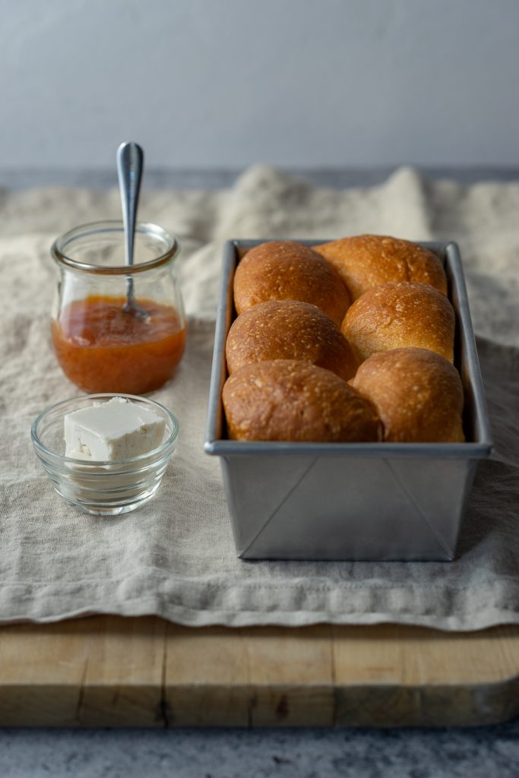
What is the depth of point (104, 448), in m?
0.801
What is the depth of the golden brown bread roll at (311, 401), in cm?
74.7
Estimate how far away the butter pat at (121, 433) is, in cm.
80.3
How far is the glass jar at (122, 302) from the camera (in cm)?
90.1
